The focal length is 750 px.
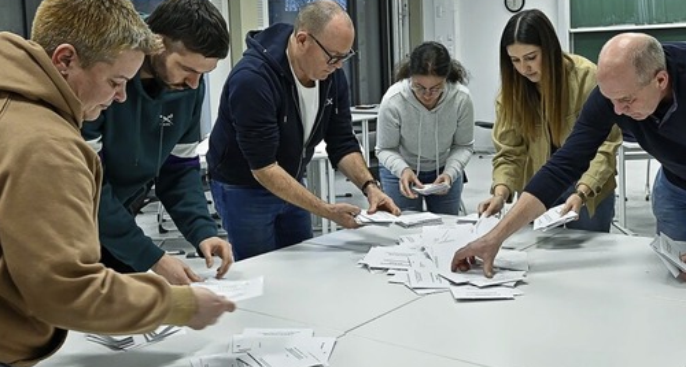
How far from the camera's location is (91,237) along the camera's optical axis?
41.6 inches

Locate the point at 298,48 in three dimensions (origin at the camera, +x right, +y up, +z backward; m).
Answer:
(-0.14, 0.43, -2.35)

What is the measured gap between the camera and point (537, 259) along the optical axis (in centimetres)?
213

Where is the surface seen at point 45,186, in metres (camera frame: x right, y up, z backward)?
(-0.39, 0.00, -0.99)

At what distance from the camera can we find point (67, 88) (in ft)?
3.58

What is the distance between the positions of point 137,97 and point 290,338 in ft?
2.51

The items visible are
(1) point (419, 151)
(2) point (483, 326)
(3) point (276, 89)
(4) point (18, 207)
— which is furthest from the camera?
(1) point (419, 151)

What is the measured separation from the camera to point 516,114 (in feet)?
8.56

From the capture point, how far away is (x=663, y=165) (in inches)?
88.7

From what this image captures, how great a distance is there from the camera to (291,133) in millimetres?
2453

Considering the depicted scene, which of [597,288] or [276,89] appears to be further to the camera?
[276,89]

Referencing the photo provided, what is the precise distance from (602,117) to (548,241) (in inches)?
17.3

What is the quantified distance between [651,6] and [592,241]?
19.8 feet

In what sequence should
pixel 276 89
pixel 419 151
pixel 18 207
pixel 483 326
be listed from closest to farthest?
pixel 18 207, pixel 483 326, pixel 276 89, pixel 419 151

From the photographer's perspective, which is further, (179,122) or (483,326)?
(179,122)

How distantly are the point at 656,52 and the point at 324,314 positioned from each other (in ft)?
3.59

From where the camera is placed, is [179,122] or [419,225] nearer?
[179,122]

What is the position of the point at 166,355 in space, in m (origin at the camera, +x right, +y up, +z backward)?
(-0.34, -0.34, -1.48)

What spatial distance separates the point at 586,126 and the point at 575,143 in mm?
57

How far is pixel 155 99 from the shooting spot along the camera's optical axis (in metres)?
1.93

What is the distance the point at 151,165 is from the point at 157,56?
0.29 meters

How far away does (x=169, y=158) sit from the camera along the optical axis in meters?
2.15

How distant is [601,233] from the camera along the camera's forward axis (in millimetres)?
2413
